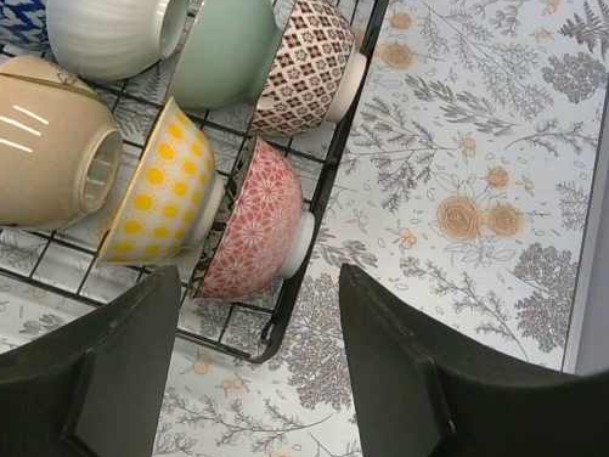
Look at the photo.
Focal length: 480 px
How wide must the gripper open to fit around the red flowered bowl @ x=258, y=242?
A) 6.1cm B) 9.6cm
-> A) 6.1cm
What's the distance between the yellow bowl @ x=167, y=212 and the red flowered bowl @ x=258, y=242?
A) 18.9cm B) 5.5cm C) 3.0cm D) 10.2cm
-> B) 5.5cm
